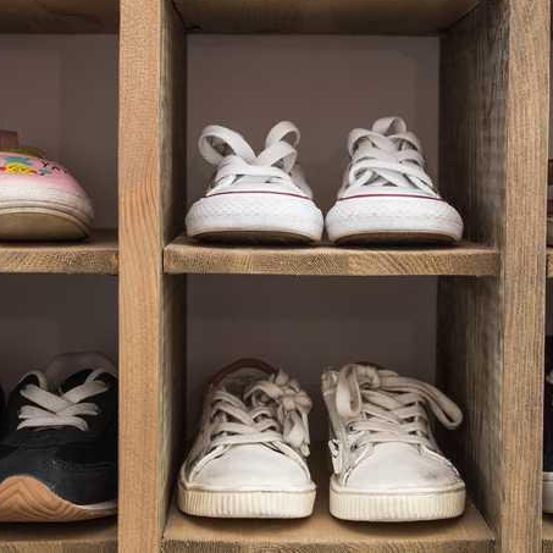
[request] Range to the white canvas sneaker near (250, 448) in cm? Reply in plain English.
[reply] From where the picture was taken, the white canvas sneaker near (250, 448) is about 66.3 centimeters away.
